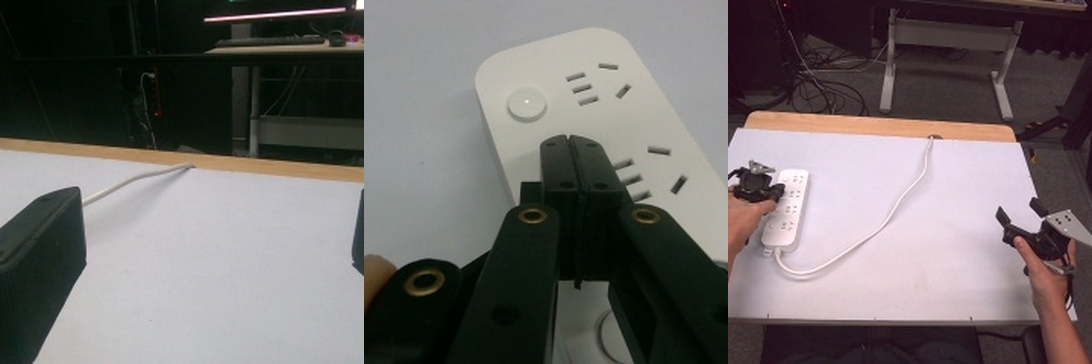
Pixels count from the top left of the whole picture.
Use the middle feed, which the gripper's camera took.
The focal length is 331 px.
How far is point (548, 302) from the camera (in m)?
0.05
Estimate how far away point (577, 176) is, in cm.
8.7
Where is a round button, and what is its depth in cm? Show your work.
Location: (527, 105)
Edges: (507, 103), (545, 103)
Apparent size = 545 - 507 = 38 px
Physical size ≈ 1.5 cm
Distance = focal length × physical size / apparent size = 331 × 1.5 / 38 = 13.1 cm
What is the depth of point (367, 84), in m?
0.18
